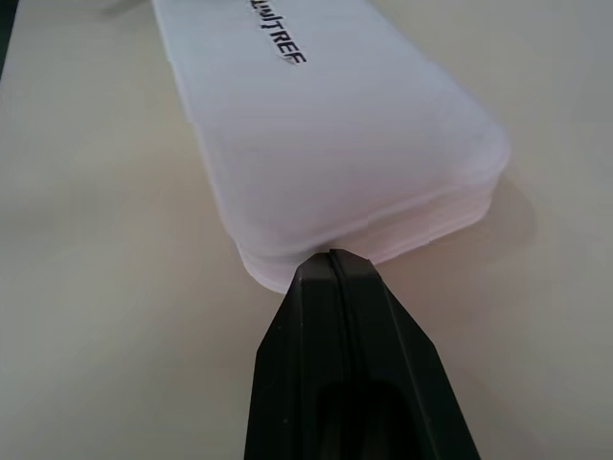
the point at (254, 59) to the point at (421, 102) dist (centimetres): 5.6
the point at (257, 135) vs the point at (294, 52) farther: point at (294, 52)
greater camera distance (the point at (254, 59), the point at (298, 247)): point at (254, 59)
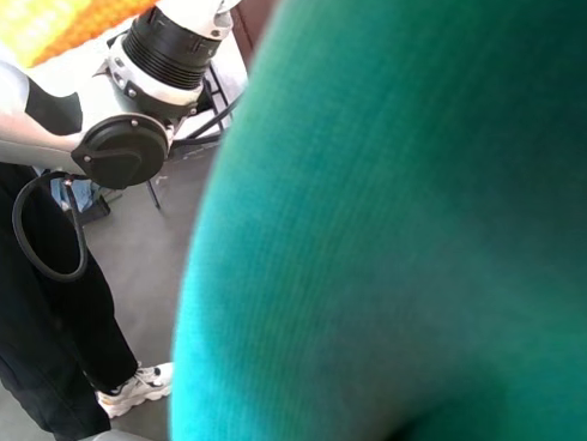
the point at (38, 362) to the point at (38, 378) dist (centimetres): 3.6
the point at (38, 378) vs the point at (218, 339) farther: point at (38, 378)
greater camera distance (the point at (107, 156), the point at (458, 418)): point at (107, 156)
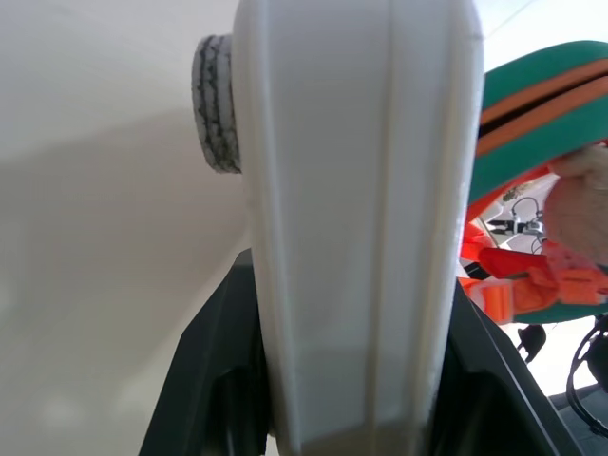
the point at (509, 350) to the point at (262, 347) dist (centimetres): 4.1
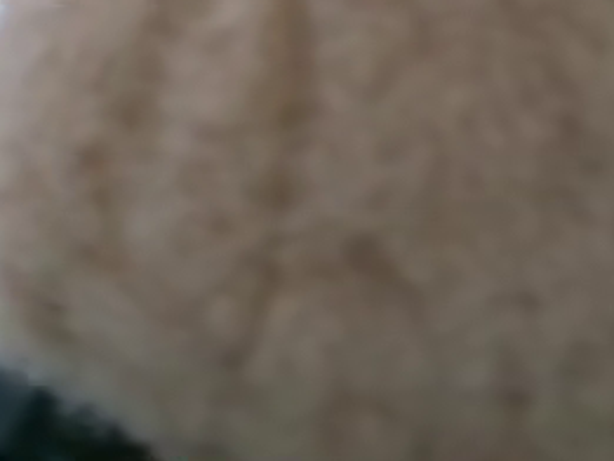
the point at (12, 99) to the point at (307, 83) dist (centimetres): 1.9
